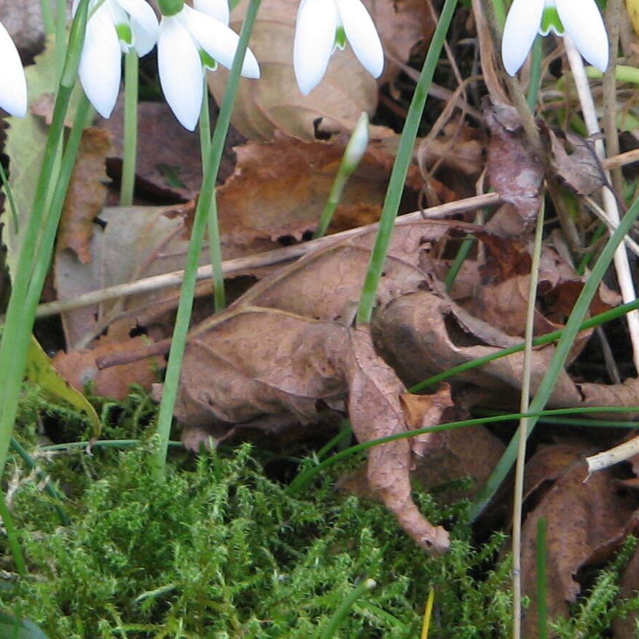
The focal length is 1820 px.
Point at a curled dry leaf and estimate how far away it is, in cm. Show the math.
Pixel: (348, 368)
Edge pixels: (185, 364), (631, 390)
Size in pixels = sqrt((631 - 185)^2 + (390 - 364)^2) = 447 px
Real size: about 6.5 cm
Distance = focal length * real size / size in pixels = 1820 * 6.5 / 447 = 26.5 cm
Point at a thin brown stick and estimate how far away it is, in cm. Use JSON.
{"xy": [247, 260], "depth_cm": 28.2}
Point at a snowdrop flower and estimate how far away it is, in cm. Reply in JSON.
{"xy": [106, 28], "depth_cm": 22.4}
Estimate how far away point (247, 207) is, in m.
0.291
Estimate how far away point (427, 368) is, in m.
0.264
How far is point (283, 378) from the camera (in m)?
0.264
